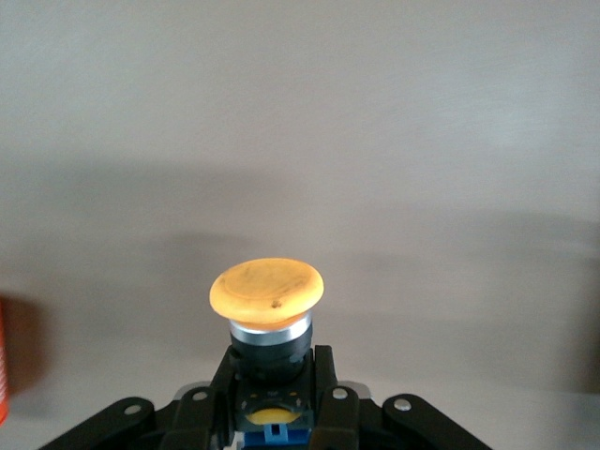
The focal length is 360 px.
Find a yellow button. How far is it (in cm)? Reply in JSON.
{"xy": [267, 291], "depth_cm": 12.4}
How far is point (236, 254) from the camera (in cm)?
21.8
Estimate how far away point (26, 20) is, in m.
0.187
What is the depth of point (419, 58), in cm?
19.3
